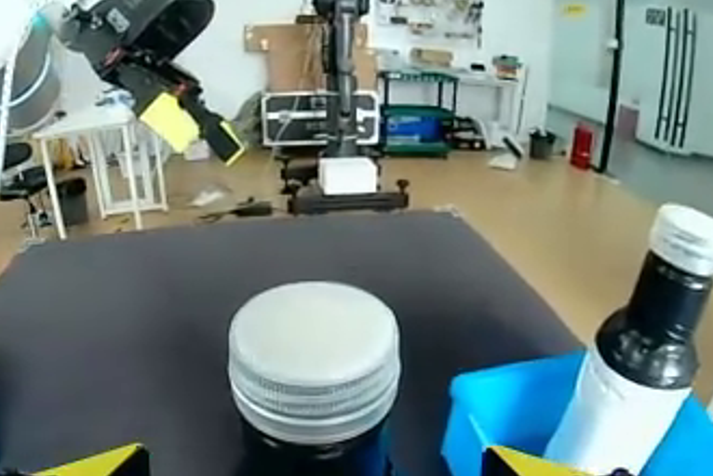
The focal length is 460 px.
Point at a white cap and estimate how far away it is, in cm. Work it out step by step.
Pixel: (314, 345)
Opposite edges: (230, 363), (398, 363)
Size in the image = 398 - 230 = 168 px
Physical size: about 3.7 cm
Distance = focal length * physical size / size in the image = 460 * 3.7 / 168 = 10.1 cm
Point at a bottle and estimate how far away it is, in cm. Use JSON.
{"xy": [642, 355], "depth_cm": 17.8}
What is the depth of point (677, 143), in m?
2.699
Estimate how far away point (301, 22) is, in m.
3.431
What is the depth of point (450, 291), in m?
0.494
